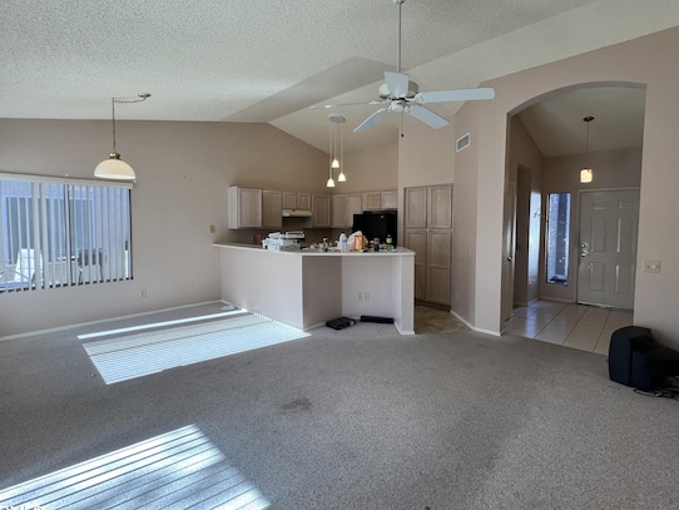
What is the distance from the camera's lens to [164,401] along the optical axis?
2.84 meters

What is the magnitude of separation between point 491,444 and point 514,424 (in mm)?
339

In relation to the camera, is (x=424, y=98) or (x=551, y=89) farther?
(x=551, y=89)

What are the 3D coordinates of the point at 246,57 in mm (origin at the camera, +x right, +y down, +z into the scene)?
(-894, -1904, 3250)

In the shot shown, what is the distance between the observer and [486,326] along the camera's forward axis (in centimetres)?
447

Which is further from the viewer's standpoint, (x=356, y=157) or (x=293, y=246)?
(x=356, y=157)

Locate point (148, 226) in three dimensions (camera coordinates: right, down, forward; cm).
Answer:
(-301, -47, 548)

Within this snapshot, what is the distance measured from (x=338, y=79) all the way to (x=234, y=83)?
1254mm

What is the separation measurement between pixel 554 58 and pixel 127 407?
5163mm

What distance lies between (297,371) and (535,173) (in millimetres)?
5286

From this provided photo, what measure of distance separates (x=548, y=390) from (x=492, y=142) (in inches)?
111

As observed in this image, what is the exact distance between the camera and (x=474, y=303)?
4.63m

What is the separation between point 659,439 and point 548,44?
3.51m

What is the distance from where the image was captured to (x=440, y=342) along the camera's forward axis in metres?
4.14

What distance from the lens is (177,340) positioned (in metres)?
4.32

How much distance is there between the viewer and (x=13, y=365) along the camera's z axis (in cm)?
358

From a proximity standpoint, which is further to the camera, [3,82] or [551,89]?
[551,89]

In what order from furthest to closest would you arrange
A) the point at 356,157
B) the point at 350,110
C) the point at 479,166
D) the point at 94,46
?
the point at 356,157 → the point at 350,110 → the point at 479,166 → the point at 94,46

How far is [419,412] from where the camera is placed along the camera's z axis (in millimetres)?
2624

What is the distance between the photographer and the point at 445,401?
2785mm

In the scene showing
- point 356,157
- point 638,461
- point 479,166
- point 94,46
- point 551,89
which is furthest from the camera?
point 356,157

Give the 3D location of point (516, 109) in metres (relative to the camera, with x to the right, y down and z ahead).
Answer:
(2.10, -1.73, 4.01)

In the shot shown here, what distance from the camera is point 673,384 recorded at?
3.08 metres
